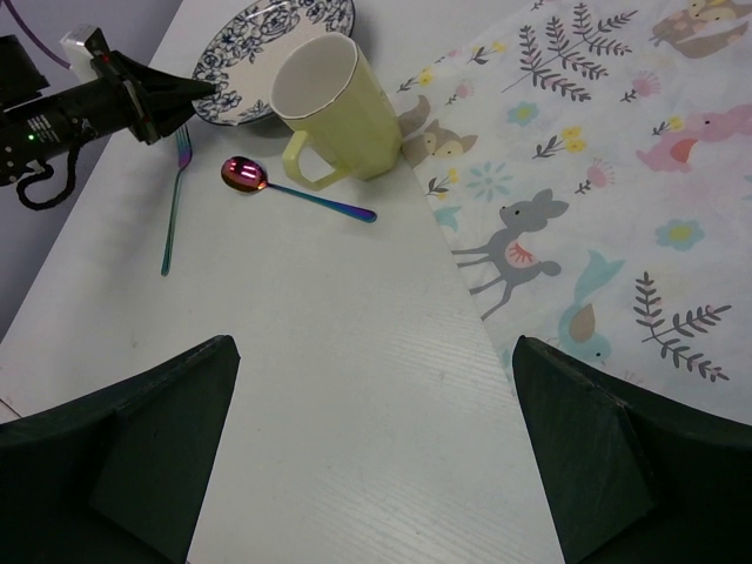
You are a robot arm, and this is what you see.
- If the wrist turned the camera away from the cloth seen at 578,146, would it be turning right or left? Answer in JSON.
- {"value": "left"}
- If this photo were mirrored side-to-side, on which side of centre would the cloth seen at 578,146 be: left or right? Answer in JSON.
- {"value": "left"}
